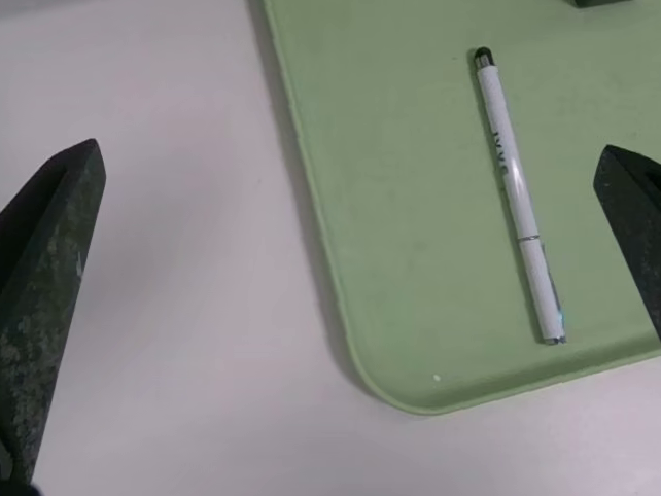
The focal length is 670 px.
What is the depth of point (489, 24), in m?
0.324
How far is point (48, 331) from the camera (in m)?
0.095
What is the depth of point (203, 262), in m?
0.297
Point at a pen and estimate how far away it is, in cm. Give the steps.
Position in the image: (488, 74)
Opposite edges: (479, 49), (556, 342)
Apparent span = √((556 − 479)² + (342 − 49)²) = 303 px
Physical span ≈ 13.8 cm
Depth = focal length × physical span / apparent span = 670 × 13.8 / 303 = 30.5 cm
